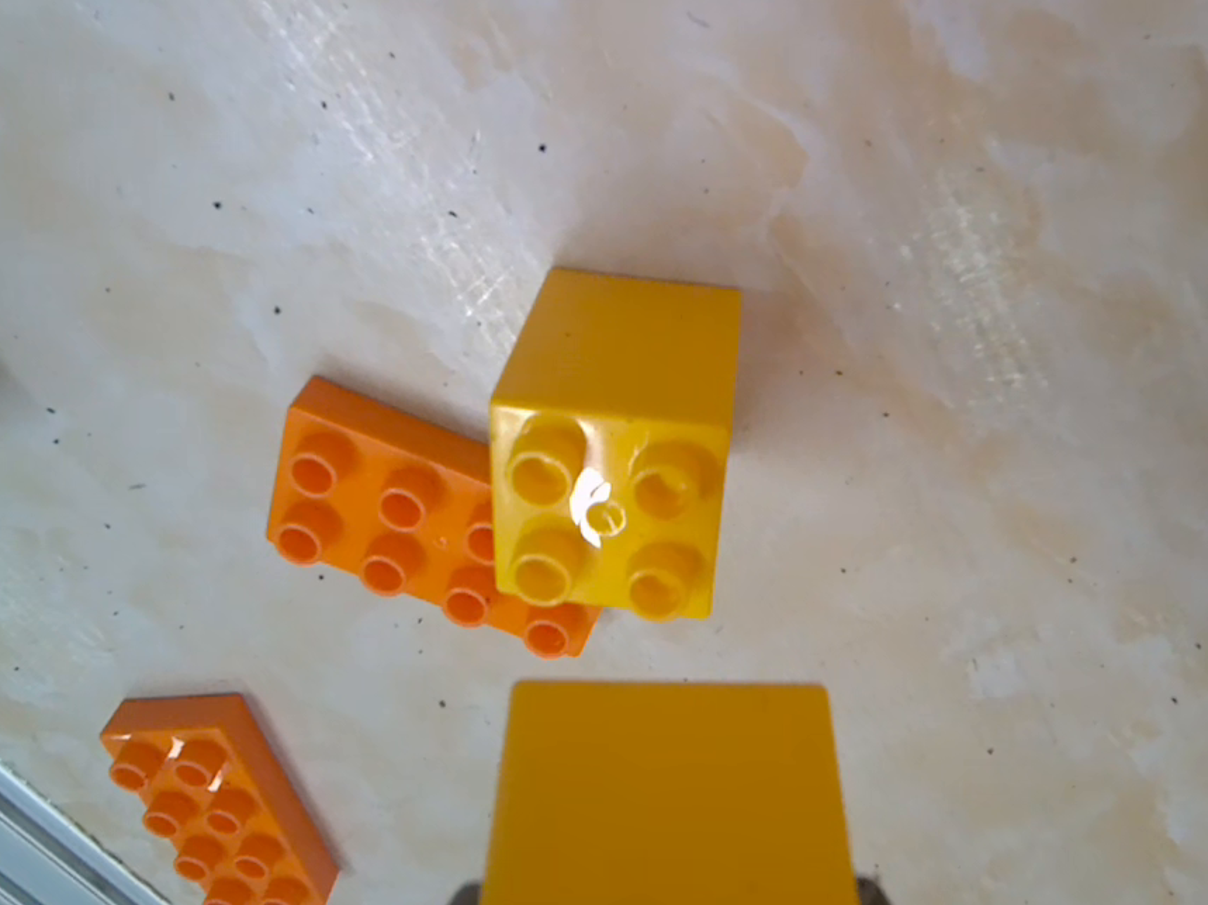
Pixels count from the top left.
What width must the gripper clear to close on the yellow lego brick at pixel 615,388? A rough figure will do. It's about 3cm across.
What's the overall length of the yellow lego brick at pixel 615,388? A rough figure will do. Somewhere around 5cm.
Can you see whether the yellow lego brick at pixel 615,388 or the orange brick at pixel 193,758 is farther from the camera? The orange brick, it's more distant.
